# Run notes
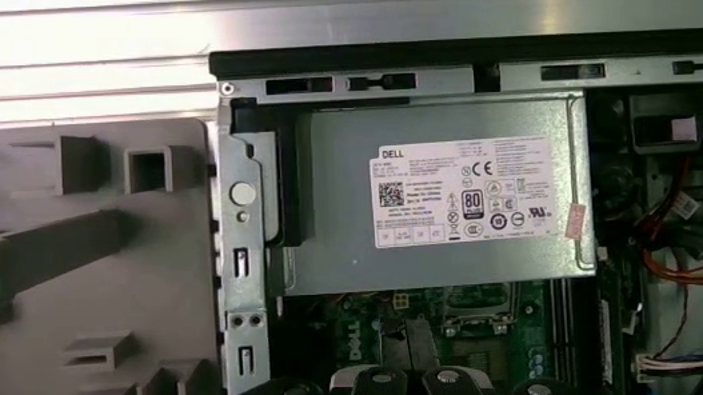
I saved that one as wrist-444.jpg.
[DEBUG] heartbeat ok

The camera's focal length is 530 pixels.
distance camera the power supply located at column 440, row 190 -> ~222mm.
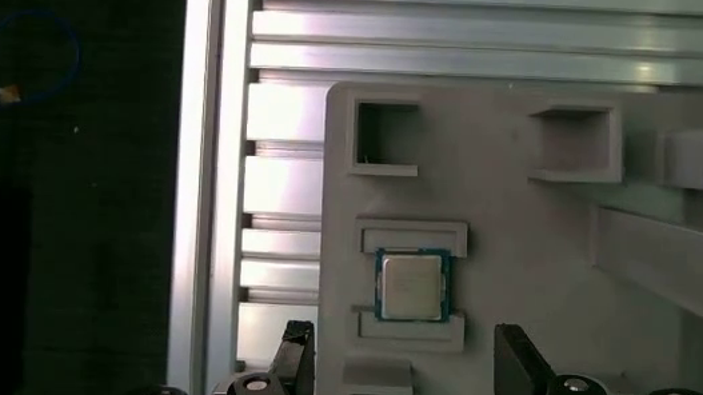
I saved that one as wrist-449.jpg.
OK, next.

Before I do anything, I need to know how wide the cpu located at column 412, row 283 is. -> ~38mm.
